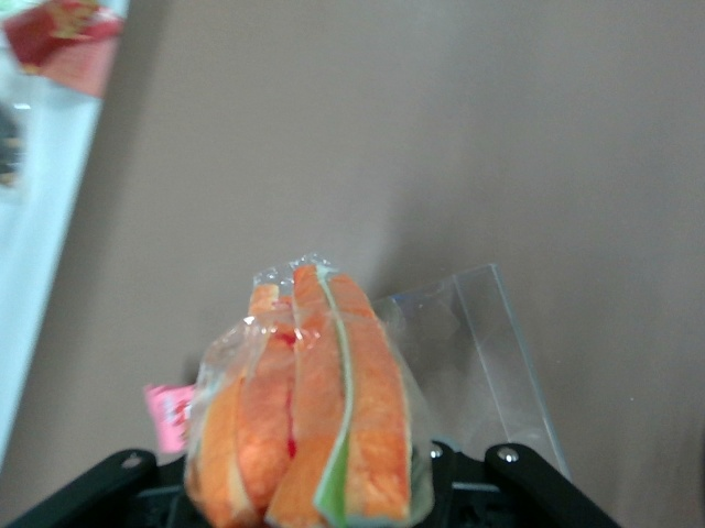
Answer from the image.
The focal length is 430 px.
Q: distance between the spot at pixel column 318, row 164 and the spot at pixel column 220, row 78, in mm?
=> 135 millimetres
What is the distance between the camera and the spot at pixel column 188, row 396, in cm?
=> 33.7 centimetres
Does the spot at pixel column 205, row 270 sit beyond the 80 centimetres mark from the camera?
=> no
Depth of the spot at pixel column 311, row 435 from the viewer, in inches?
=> 3.2 inches
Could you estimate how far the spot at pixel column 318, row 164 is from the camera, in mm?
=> 400 millimetres
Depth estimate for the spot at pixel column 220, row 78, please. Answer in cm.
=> 41.8 centimetres
